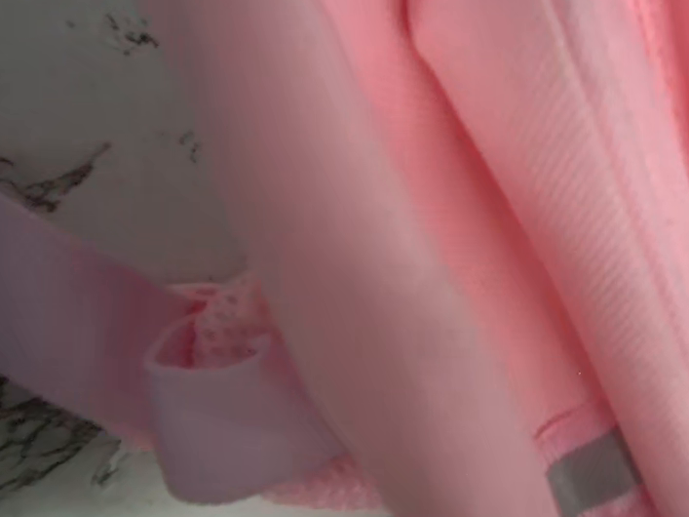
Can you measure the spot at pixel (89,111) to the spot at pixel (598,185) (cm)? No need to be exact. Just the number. 11
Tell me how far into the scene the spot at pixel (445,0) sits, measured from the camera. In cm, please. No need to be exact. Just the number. 7
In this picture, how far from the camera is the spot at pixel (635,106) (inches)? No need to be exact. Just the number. 3
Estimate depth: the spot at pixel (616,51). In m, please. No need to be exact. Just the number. 0.07
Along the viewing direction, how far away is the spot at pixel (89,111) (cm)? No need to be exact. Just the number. 15
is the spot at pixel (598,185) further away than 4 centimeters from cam yes
